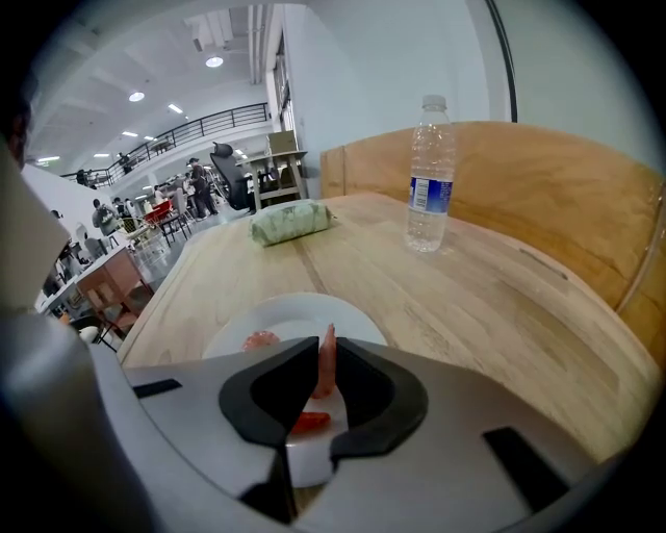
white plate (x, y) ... (250, 319)
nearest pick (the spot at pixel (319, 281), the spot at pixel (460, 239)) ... spot at pixel (319, 281)
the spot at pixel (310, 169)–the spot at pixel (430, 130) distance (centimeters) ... 189.4
